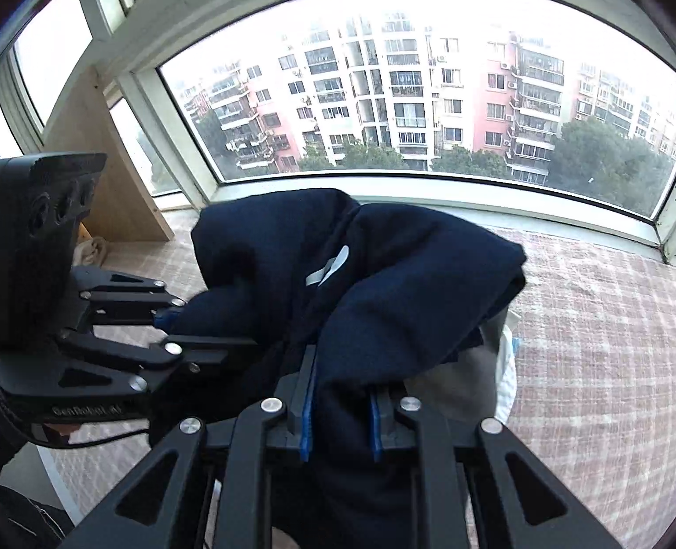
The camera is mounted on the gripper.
Along the viewing direction, how far away is the spot at 511,470?
=> The camera is 4.8 centimetres from the spot at 511,470.
What is the distance between the camera and the spot at 235,318?
=> The spot at 235,318 sits about 13.7 centimetres away.
please estimate depth for the spot at 196,176
=> Estimated at 46.5 centimetres.
